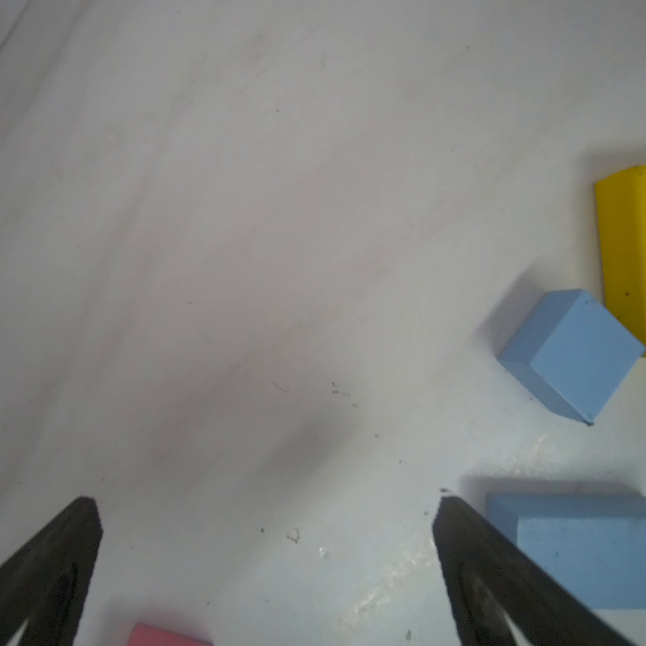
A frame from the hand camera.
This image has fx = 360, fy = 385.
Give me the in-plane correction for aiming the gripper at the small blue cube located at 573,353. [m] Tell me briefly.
0.097 m right and 0.026 m up, then it's aligned.
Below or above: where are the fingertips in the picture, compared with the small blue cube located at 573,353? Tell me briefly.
The fingertips appear below the small blue cube located at 573,353 in the picture.
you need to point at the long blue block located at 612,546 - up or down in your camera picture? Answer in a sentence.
It has to go down to point at the long blue block located at 612,546.
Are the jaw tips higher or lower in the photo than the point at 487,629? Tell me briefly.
The jaw tips are higher in the photo.
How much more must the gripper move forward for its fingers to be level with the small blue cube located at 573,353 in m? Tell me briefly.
Estimated 0.036 m.
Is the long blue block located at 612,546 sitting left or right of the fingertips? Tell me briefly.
Confirmed: right.
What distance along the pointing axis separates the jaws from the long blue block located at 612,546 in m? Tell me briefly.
Looks like 0.010 m.
